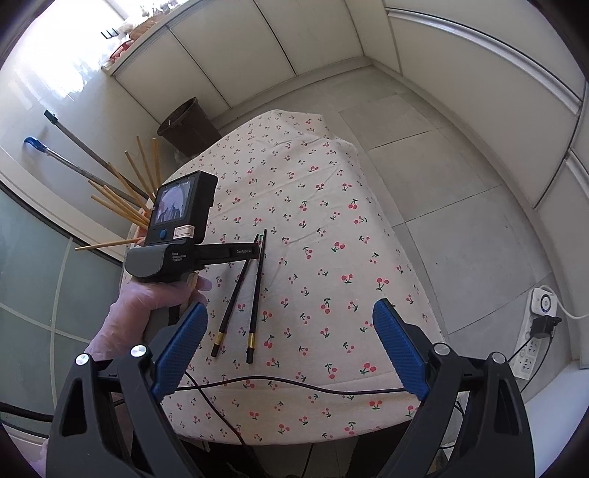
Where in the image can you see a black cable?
[295, 382]

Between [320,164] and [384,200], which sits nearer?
[320,164]

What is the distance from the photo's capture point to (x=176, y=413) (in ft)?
0.875

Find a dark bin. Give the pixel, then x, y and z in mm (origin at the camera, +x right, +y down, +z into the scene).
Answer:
(188, 125), at (-468, -538, 862)

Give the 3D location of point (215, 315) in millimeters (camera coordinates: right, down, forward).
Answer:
(-114, 111, 322)

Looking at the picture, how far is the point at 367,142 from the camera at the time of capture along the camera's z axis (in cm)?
69.8

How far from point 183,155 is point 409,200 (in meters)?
1.033

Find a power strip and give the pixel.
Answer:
[526,364]

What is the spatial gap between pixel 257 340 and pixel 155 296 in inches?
5.98

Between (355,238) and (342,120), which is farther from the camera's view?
(342,120)

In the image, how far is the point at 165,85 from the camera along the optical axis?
0.844m

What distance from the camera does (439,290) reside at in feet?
1.393

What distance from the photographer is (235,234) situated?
0.377m

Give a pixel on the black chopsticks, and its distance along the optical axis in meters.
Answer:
(256,296), 0.302 meters

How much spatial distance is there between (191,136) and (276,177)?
0.784 metres

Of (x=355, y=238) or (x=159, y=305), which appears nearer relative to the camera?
(x=159, y=305)

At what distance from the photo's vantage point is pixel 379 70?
0.899 m

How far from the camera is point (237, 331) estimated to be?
0.965 feet

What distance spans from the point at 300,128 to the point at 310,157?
14.1 cm

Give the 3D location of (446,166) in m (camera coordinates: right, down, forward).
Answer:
(0.468, -0.229, 0.533)

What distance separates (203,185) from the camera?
0.218m
